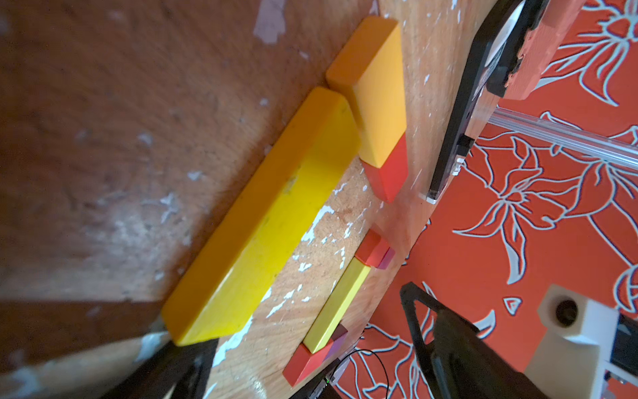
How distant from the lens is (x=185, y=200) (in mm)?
64

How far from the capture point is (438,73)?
0.170 meters

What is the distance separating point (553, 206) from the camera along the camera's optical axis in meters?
0.574

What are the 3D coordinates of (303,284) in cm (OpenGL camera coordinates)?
(-1.1, -5.5, -15.8)

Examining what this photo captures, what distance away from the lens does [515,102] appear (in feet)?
2.032

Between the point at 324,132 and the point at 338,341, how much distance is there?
0.276 m

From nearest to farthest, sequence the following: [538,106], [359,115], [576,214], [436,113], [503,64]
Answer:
[359,115]
[436,113]
[503,64]
[576,214]
[538,106]

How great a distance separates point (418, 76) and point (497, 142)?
2.326ft

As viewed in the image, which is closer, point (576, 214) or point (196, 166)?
point (196, 166)

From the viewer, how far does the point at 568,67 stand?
47.3cm

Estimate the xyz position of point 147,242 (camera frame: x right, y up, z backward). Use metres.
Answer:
(-0.046, -0.011, -0.062)

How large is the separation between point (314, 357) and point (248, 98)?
233 millimetres

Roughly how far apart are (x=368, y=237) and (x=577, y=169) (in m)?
0.730

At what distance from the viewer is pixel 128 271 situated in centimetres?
6.2

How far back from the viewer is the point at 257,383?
17.8 cm

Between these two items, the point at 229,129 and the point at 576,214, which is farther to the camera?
the point at 576,214

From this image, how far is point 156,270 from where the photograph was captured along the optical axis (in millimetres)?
68

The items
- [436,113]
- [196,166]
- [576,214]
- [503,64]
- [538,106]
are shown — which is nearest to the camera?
[196,166]

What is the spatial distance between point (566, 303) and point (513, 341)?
0.524 m

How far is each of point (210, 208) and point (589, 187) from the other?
86.5 cm

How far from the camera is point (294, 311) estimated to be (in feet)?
0.553

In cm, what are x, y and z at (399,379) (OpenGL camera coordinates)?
(21.2, -44.2, -60.1)

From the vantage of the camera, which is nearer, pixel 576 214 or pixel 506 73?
pixel 506 73
